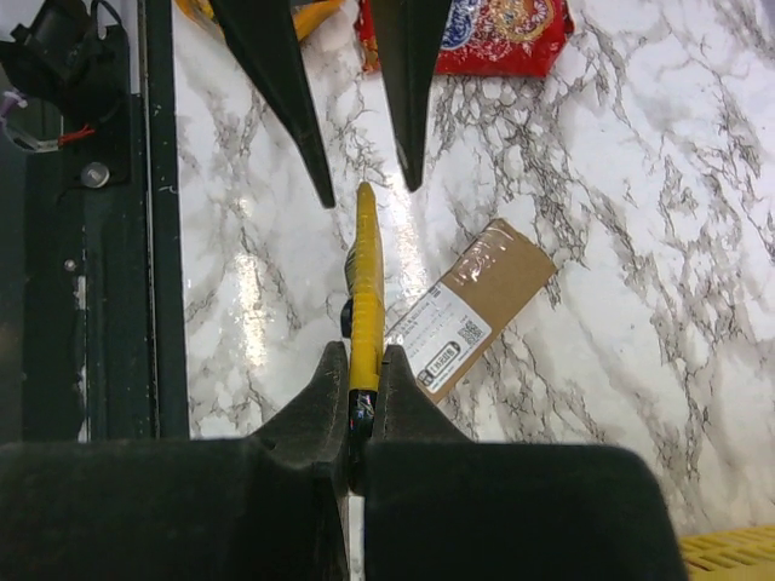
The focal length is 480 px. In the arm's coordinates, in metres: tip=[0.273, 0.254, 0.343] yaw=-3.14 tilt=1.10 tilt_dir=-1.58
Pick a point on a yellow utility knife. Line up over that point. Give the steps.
Yellow utility knife: at (366, 277)
Going straight down, the gripper lands at: (375, 389)
Offset right in the picture ≈ -0.001 m
Offset up in the picture ≈ 0.025 m
Picture right, in the arm's axes = (cos(yaw), sin(yaw)) = (cos(-3.14), sin(-3.14)) = (-1.000, -0.002)
Picture up, in the arm's axes = (-sin(yaw), cos(yaw)) = (0.002, -1.000)
Move = offset right × picture right + offset up × picture up = -0.001 × (-1.000, -0.002) + 0.025 × (0.002, -1.000) = (0.001, -0.025) m
New position = tip + move = (0.273, 0.254) + (0.001, -0.025) = (0.274, 0.229) m
Distance to move = √(0.001² + (-0.025)²) = 0.025 m
Lined up before moving (within 0.02 m)? 0.025 ≥ 0.02, so no
